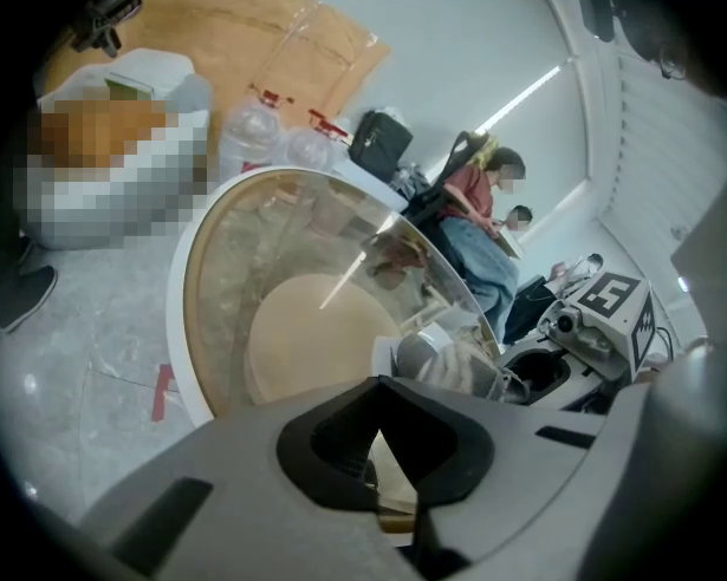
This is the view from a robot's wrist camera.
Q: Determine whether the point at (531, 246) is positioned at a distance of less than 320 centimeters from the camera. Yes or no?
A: yes
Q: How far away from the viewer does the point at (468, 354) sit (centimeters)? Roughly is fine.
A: Maybe 12 centimeters.
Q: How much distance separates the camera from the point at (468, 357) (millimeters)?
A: 117 millimeters, roughly.
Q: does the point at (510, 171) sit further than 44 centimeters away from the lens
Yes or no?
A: yes
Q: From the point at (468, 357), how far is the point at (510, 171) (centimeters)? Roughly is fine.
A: About 142 centimeters, straight-line.
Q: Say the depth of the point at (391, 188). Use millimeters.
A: 1166 millimeters from the camera.
